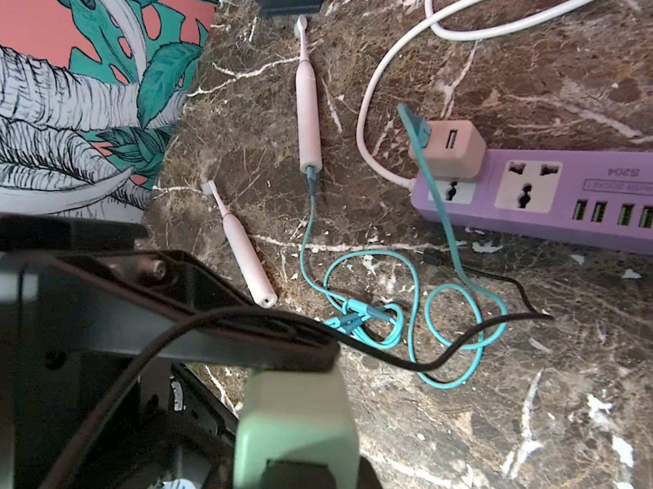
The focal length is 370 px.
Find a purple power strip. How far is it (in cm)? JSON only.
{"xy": [598, 199], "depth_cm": 22.8}
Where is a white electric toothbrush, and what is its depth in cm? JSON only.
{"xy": [310, 157], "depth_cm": 40.3}
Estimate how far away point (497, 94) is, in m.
0.312
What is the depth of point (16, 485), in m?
0.099
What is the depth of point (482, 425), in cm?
26.8
